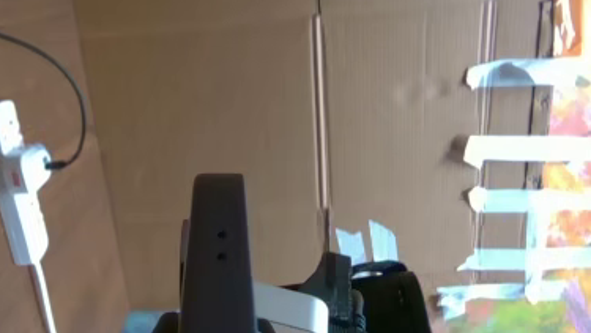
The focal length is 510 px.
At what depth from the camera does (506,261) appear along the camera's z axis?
113.4cm

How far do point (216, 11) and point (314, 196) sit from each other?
0.404 meters

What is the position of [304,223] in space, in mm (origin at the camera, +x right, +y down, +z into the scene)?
(15, 115, 1060)

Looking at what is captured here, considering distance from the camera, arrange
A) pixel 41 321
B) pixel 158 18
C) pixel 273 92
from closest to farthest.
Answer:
pixel 41 321
pixel 158 18
pixel 273 92

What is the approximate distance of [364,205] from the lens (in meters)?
1.058

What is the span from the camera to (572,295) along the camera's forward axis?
1.179 m

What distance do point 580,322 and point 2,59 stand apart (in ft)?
4.093

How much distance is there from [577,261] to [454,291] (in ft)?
0.834

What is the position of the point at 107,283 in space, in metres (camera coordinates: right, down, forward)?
(-0.365, 0.227, 0.959)

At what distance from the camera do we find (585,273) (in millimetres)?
1162

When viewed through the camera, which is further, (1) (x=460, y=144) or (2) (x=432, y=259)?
(2) (x=432, y=259)

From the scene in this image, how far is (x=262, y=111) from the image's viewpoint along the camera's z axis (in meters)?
0.971

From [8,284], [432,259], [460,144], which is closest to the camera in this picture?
[8,284]

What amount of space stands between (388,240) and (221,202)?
1017 mm

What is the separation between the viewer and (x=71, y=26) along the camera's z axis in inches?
33.90

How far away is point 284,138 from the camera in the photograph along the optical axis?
3.260ft

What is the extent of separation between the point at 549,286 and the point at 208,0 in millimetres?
917

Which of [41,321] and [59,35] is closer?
[41,321]

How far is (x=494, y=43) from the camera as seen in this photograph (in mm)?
967

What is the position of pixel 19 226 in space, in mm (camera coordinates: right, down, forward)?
(-337, 74, 587)

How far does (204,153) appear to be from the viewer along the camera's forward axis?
992 mm

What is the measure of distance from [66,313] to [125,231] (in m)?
0.296

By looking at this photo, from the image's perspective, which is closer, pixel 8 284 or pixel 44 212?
pixel 8 284
